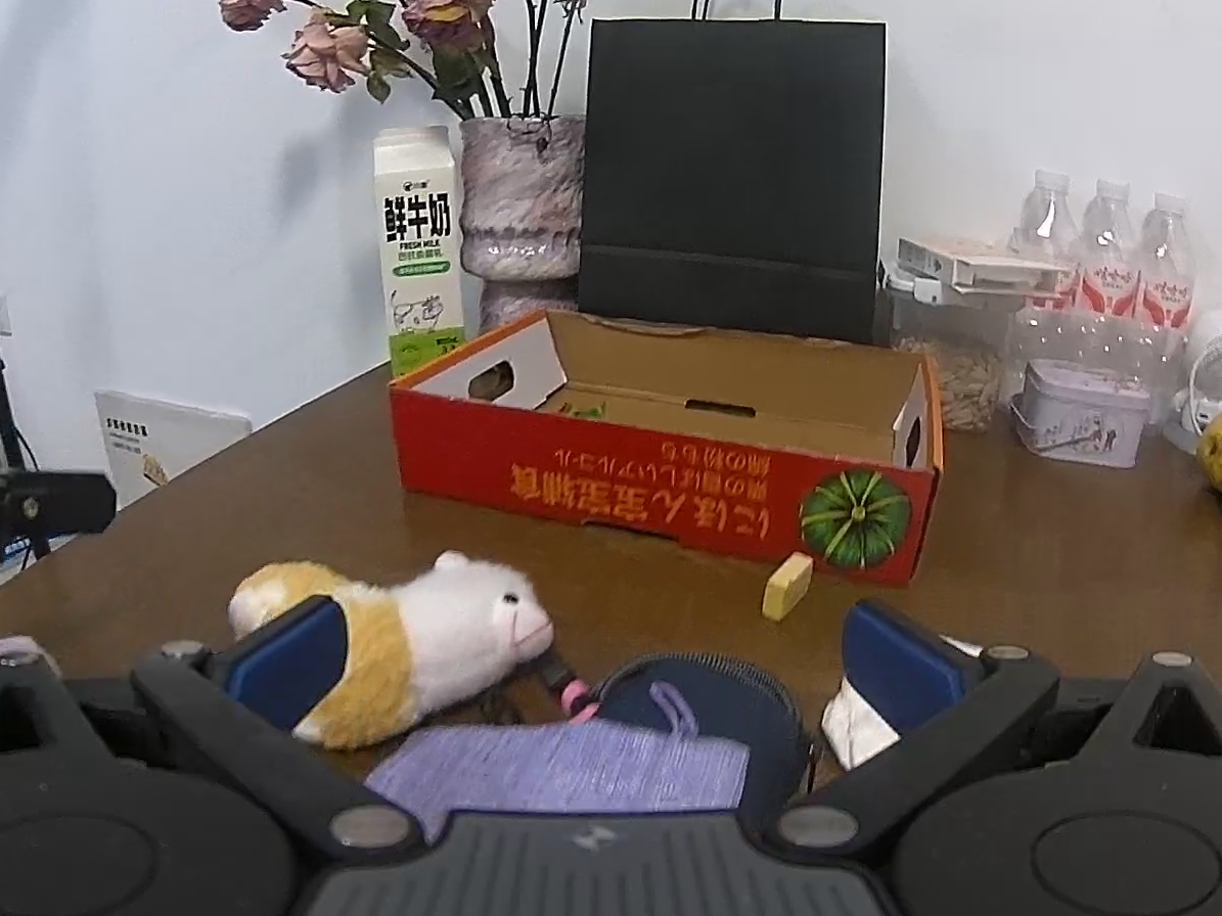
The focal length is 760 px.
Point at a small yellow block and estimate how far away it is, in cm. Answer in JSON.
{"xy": [787, 585], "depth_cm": 35.3}
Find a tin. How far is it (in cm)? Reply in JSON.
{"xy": [1082, 414], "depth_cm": 51.6}
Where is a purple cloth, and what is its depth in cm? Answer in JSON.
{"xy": [566, 772], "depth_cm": 21.9}
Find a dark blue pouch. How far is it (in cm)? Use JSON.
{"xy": [698, 700], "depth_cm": 24.1}
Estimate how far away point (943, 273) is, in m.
0.53
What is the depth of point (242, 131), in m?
0.86
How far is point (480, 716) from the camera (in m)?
0.29
